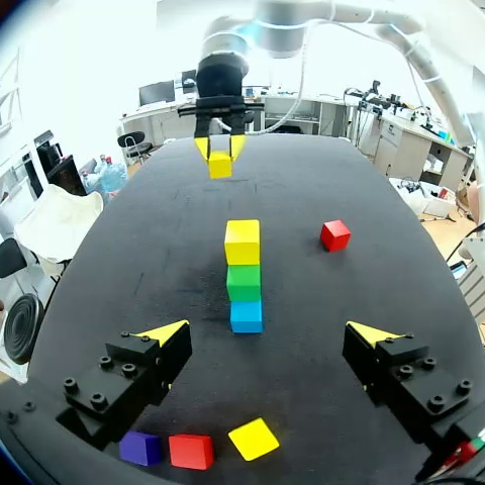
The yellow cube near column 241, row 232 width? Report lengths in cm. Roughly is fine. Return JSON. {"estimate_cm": 3}
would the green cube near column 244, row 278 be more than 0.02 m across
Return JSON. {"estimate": true}
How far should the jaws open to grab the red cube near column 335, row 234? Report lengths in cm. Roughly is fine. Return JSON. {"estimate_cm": 4}
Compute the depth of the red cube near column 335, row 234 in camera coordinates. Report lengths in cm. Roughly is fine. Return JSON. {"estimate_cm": 28}
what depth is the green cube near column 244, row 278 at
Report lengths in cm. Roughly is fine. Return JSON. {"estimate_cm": 19}
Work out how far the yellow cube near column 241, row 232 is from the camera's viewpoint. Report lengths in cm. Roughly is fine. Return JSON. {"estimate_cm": 19}
